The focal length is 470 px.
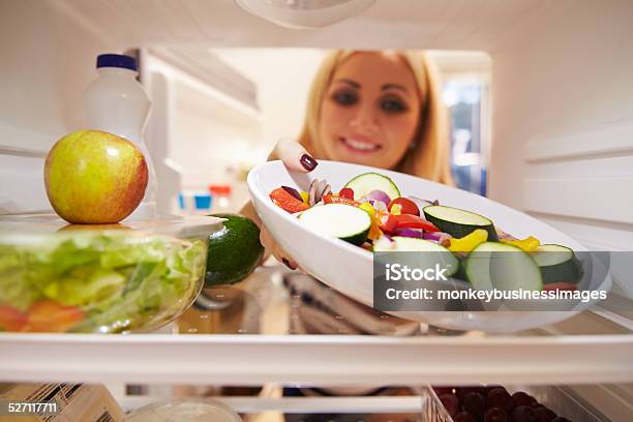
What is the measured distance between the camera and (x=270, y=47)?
0.96 m

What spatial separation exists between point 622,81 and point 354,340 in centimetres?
53

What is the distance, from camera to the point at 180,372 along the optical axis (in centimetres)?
40

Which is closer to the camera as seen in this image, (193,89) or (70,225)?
(70,225)

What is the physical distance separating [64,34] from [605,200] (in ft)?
2.82

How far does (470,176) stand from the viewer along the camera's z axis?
299 cm

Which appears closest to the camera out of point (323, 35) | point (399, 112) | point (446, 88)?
point (323, 35)

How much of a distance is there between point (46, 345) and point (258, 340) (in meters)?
0.18

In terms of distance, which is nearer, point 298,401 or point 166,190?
point 298,401

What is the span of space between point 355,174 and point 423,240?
266 millimetres

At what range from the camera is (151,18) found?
830mm

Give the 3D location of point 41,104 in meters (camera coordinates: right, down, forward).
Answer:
(-0.42, -0.16, 0.71)

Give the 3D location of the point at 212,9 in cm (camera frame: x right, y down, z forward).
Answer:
(-17, -34, 79)

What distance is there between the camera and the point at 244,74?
8.61 ft

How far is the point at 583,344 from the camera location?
409 millimetres

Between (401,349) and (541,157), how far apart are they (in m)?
0.56

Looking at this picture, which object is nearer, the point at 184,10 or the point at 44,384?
the point at 44,384

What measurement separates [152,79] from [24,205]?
53 cm

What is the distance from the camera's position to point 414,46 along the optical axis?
0.95m

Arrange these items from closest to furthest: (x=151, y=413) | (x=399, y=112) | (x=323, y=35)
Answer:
(x=151, y=413) < (x=323, y=35) < (x=399, y=112)

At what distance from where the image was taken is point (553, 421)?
60cm

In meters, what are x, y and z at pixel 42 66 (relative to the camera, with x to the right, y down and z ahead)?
(-0.41, -0.22, 0.71)

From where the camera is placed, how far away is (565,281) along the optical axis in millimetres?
460
